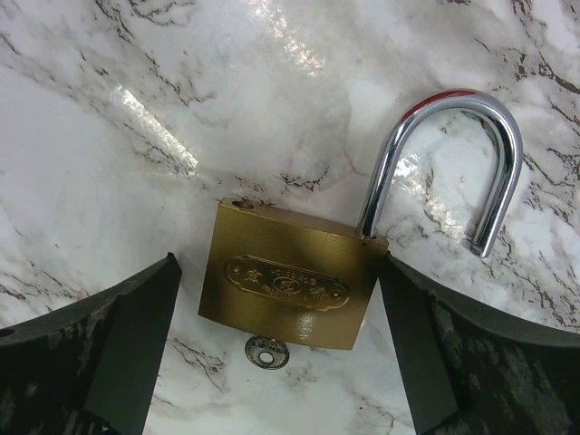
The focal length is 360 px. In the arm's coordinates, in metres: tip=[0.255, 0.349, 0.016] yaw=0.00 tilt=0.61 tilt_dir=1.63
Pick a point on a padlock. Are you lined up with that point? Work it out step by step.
Padlock: at (291, 275)
Where the gripper would land if lowered straight down: (277, 266)
Offset right in the image ≈ 0.006 m
Offset up in the image ≈ 0.000 m
Image right, in the arm's axes = (cos(yaw), sin(yaw)) = (cos(0.00), sin(0.00)) = (1.000, 0.000)
Image up, in the arm's axes = (-sin(yaw), cos(yaw)) = (0.000, 1.000)
Move = offset right · image right + offset up · image up = 0.006 · (1.000, 0.000) + 0.000 · (0.000, 1.000) = (0.006, 0.000) m
Goal = tip + move = (0.255, 0.349) + (0.006, 0.000) = (0.261, 0.349) m
Distance to move = √(0.006² + 0.000²) = 0.006 m
Lined up (within 0.02 m)? 0.006 < 0.02, so yes
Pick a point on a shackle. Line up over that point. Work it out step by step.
Shackle: at (482, 104)
Where the gripper would land if lowered straight down: (277, 266)
Offset right in the image ≈ 0.075 m
Offset up in the image ≈ 0.063 m
Image right, in the arm's axes = (cos(yaw), sin(yaw)) = (cos(0.00), sin(0.00)) = (1.000, 0.000)
Image up, in the arm's axes = (-sin(yaw), cos(yaw)) = (0.000, 1.000)
Move = offset right · image right + offset up · image up = 0.075 · (1.000, 0.000) + 0.063 · (0.000, 1.000) = (0.075, 0.063) m
Goal = tip + move = (0.255, 0.349) + (0.075, 0.063) = (0.330, 0.412) m
Distance to move = √(0.075² + 0.063²) = 0.098 m
Lined up before the move (within 0.02 m)? 0.098 ≥ 0.02, so no
